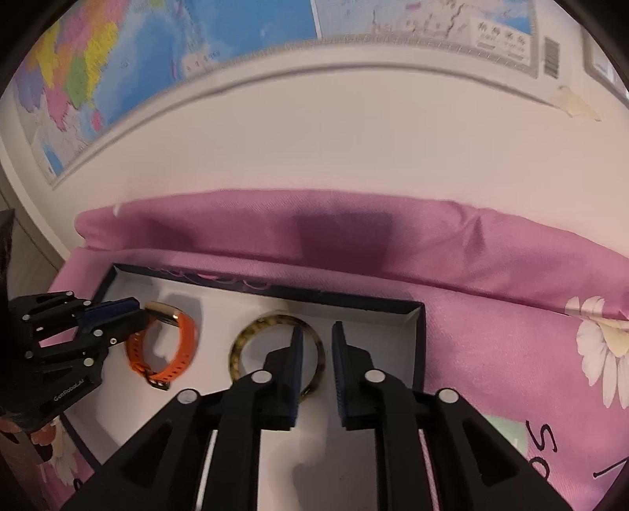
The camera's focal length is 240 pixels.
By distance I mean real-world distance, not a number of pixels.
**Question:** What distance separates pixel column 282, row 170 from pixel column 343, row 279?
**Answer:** 9.9 cm

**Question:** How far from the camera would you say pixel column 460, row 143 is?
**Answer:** 11.8 cm

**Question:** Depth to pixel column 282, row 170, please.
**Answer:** 17.9 cm

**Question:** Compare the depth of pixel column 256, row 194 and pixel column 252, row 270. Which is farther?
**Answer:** pixel column 256, row 194

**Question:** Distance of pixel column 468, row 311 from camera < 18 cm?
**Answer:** yes

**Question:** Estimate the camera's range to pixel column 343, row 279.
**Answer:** 15.2 cm

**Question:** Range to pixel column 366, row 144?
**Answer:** 14.3 cm

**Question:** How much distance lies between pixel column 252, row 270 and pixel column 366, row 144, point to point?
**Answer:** 11.7 cm

